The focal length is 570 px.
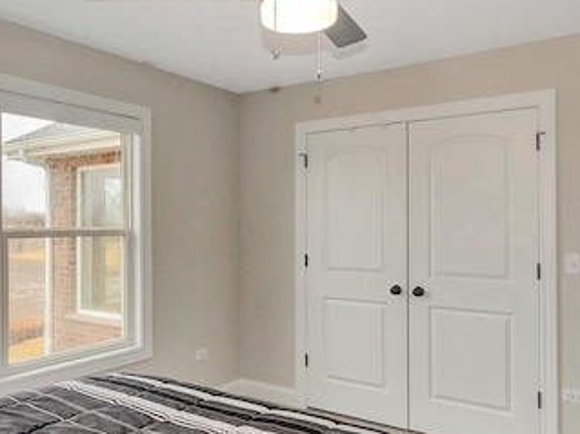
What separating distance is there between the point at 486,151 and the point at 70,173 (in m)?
2.58

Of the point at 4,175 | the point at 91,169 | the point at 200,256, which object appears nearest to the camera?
the point at 4,175

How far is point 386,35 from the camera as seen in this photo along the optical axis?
323 cm

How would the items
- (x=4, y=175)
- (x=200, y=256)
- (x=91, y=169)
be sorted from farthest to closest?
(x=200, y=256) > (x=91, y=169) > (x=4, y=175)

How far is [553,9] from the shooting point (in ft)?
9.53

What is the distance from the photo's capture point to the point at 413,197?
3865mm

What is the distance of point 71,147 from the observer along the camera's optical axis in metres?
3.44

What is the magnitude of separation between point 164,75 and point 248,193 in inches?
47.0

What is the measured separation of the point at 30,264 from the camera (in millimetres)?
3213

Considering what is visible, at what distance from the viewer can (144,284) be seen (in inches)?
151

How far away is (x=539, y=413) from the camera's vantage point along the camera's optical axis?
3.48 m

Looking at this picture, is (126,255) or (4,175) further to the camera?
(126,255)

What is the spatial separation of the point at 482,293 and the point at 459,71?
141 centimetres

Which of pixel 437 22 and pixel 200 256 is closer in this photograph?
pixel 437 22

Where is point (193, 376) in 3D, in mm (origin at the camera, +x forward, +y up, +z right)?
(4276, -1158, -711)

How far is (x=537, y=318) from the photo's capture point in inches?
136

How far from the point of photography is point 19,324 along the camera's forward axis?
10.3ft

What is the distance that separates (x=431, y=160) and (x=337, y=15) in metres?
2.21

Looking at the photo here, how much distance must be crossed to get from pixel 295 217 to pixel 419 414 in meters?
1.60

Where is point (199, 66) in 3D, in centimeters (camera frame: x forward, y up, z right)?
(384, 104, -63)

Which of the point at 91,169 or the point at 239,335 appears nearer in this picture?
the point at 91,169

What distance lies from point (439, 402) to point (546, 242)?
1.24 metres

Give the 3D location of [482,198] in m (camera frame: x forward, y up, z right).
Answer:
(3.62, 0.12, 1.19)
